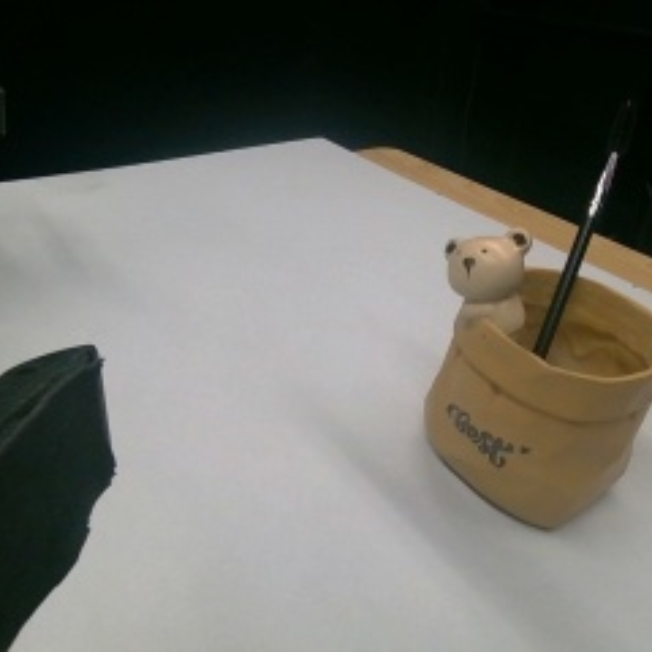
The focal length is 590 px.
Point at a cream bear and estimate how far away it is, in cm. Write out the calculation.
Pixel: (484, 275)
Edges: (489, 237), (489, 319)
Span in pixels = 319 − 237 = 82 px
True span ≈ 2.9 cm
Depth = focal length × true span ÷ span in pixels = 590 × 2.9 ÷ 82 = 20.9 cm
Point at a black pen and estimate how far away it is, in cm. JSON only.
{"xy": [582, 243], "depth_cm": 20.7}
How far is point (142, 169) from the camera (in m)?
0.555
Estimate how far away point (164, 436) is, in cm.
26.7
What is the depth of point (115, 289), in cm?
37.2
